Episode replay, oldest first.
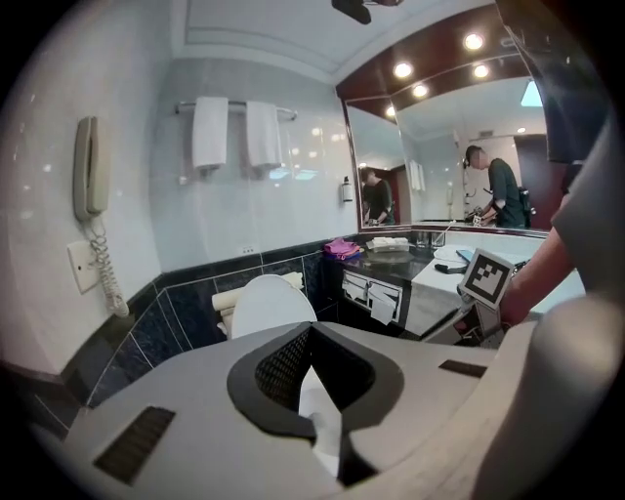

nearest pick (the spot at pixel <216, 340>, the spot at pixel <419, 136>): The spot at pixel <216, 340>
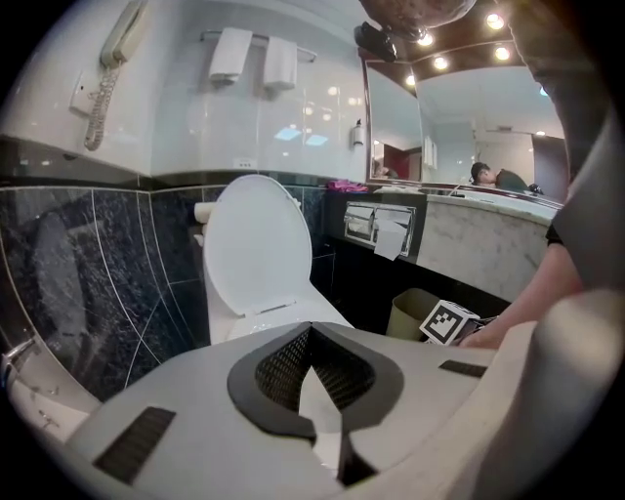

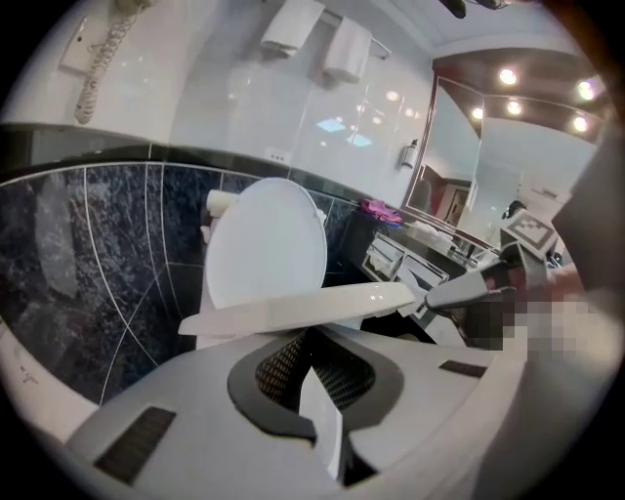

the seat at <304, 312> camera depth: 2.9 in
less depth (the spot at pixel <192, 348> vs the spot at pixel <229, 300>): The spot at pixel <229, 300>
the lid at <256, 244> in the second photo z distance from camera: 18.1 in
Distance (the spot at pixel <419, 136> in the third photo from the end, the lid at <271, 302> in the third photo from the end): 54.3 in
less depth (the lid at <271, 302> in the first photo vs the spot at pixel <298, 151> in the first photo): The lid at <271, 302> in the first photo
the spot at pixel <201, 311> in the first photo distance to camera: 22.5 in
